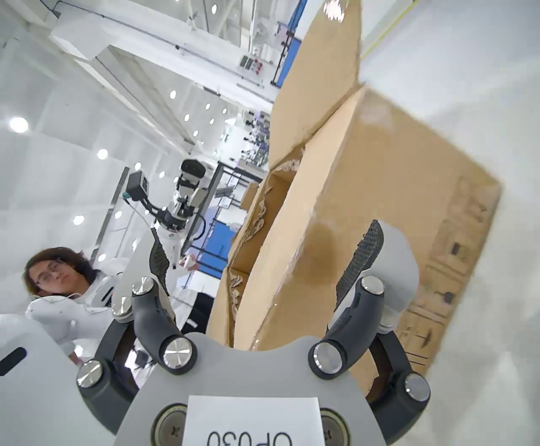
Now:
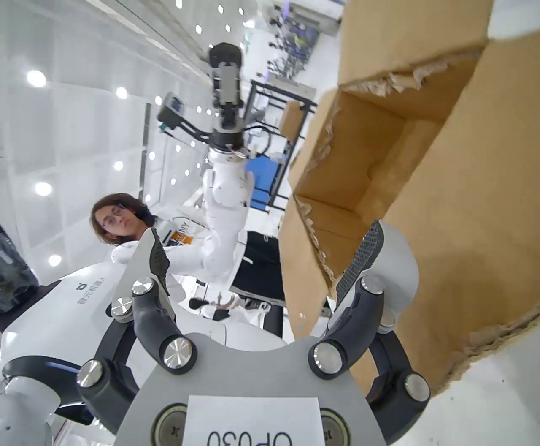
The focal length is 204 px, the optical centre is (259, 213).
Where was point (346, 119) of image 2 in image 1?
[276, 197]
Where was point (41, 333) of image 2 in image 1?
out of view
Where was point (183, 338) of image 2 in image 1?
on the gripper
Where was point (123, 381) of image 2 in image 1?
on the gripper
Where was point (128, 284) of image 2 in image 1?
on the gripper
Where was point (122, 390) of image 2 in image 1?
on the gripper
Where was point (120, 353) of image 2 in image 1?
on the gripper
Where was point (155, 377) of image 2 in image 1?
on the gripper
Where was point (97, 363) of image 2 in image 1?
on the gripper
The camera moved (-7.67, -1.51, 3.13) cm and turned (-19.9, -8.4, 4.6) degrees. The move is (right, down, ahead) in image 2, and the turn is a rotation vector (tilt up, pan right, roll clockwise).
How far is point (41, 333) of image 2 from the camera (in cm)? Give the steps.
Same point in image 1: out of view, so can't triangulate
Depth by eye: about 33.0 cm
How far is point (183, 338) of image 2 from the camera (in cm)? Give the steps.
Same point in image 1: it moves with the camera, so can't triangulate
Depth by eye: about 6.3 cm
